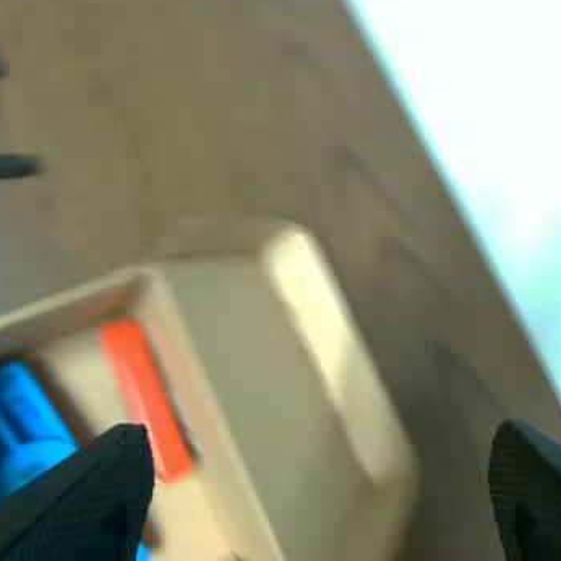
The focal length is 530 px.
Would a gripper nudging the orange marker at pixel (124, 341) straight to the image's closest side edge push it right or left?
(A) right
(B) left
(B) left

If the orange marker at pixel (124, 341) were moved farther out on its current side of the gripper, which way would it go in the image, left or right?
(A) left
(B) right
(A) left

